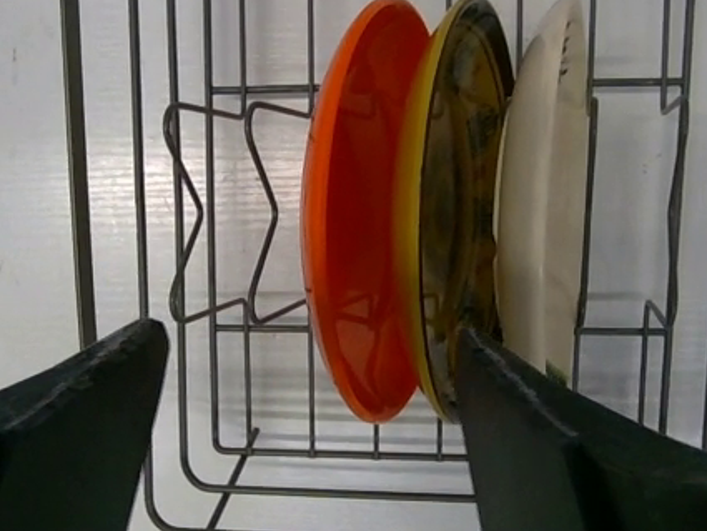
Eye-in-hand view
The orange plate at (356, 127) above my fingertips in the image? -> Yes
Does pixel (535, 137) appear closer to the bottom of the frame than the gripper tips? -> No
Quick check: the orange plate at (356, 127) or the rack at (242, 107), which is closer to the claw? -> The orange plate
